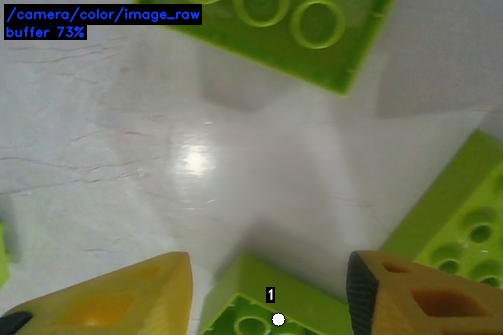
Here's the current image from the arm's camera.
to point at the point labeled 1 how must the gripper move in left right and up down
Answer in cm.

0.4 cm to the right; 5.5 cm down

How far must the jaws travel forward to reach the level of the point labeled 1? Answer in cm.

2.8 cm

